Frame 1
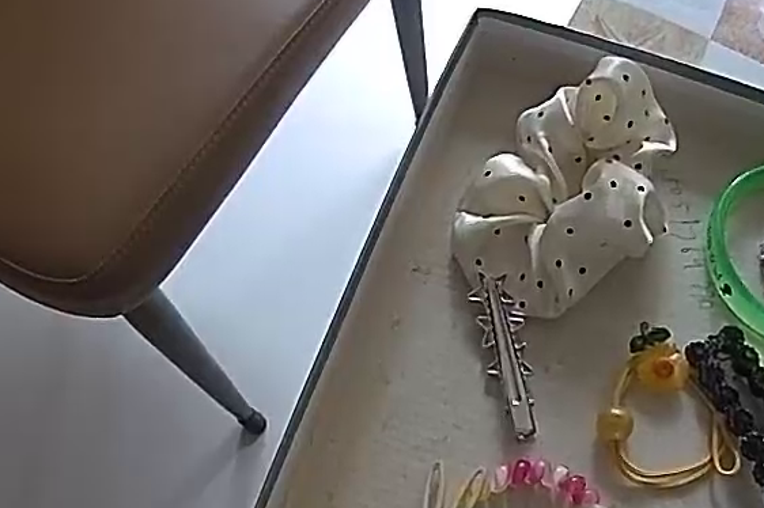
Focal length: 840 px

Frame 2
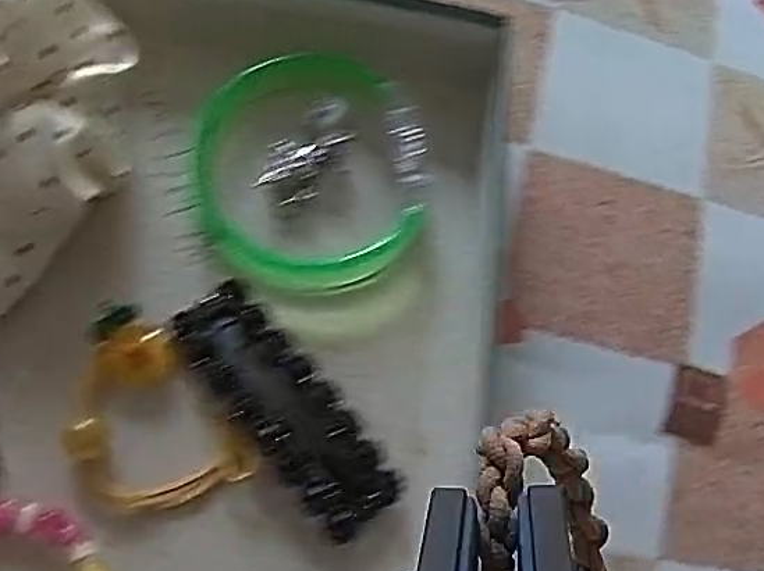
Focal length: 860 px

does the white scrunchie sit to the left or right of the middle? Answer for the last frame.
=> left
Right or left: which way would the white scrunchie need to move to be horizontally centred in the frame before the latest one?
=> left
